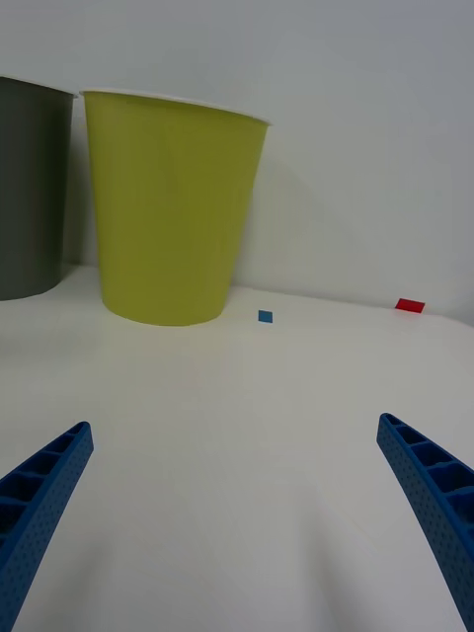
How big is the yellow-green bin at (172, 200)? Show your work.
Actual size ≈ 22.8 cm
Edge pixels: (137, 320), (177, 100)
Size in pixels = √((177 - 137)² + (320 - 100)²) = 224 px
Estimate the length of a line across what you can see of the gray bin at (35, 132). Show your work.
Actual size ≈ 22.5 cm
Edge pixels: (37, 85), (37, 293)
Size in pixels = 293 - 85 = 208 px
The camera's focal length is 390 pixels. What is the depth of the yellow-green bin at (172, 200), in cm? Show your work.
Depth = focal length × actual size / size in pixels = 390 × 22.8 / 224 = 39.7 cm
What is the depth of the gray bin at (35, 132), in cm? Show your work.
Depth = focal length × actual size / size in pixels = 390 × 22.5 / 208 = 42.2 cm
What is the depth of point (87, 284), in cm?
52.5
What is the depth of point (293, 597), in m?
0.189
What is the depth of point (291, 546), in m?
0.215
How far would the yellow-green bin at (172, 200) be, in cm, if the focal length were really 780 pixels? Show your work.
Depth = focal length × actual size / size in pixels = 780 × 22.8 / 224 = 79.4 cm
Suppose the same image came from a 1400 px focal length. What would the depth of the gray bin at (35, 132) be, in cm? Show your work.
Depth = focal length × actual size / size in pixels = 1400 × 22.5 / 208 = 151.4 cm
